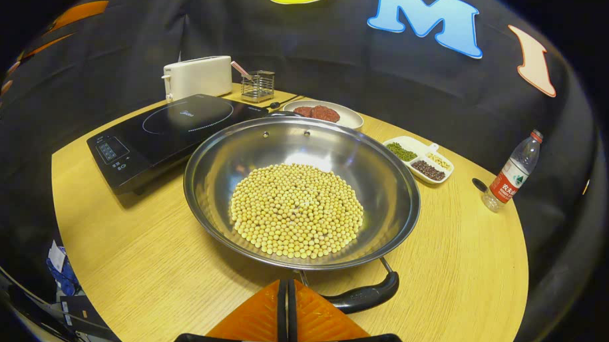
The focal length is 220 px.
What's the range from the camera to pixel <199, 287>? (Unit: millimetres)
Approx. 158 mm

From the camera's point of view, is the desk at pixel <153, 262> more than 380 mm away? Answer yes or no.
No

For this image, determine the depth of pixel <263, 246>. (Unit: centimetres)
Approx. 21.0 cm

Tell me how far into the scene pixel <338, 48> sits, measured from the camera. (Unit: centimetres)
Approx. 60.0 cm

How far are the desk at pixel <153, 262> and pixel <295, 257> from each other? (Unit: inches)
Approx. 6.2 in

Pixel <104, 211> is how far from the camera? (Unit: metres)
Approx. 0.201 m

